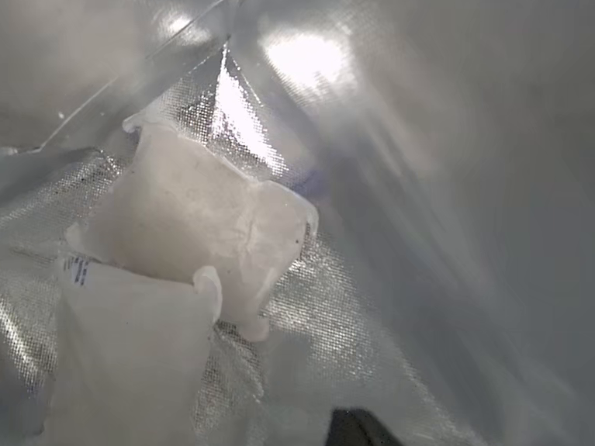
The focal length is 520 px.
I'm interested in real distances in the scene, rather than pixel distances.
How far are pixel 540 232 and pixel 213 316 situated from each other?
174mm

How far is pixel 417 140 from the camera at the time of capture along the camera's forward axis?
29.7 cm

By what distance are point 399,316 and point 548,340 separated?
0.231ft

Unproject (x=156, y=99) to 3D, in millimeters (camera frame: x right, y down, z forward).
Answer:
(-73, -59, 262)

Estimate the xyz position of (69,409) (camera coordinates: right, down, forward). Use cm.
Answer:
(-9.8, 7.6, 22.3)

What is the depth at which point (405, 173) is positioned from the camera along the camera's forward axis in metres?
0.29

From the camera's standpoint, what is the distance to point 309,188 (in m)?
0.28

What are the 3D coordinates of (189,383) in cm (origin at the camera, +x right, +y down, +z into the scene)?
(-4.7, 6.3, 23.2)

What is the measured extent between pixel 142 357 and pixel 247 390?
0.05 metres

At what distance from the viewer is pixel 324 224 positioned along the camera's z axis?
0.28 m

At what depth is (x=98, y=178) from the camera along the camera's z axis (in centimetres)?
25.4

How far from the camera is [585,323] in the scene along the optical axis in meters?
0.32

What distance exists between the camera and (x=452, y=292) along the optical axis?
0.30m

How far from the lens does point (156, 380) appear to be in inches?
9.01

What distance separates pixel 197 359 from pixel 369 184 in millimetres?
122

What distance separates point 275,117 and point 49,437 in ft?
0.58

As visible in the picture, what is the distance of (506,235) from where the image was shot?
0.31 metres
